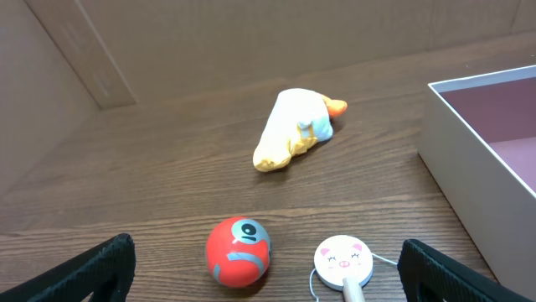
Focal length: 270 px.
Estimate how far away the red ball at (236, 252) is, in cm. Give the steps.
True span ~ 5.4 cm
Edge pixels: (206, 252), (270, 252)
Span in the image = 270 - 206 = 64 px
Distance from the camera = focal length * true span / span in the image = 270 * 5.4 / 64 = 22.8 cm
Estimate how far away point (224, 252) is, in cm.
22.0
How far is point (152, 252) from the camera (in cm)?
30.2
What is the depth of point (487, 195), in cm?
20.2
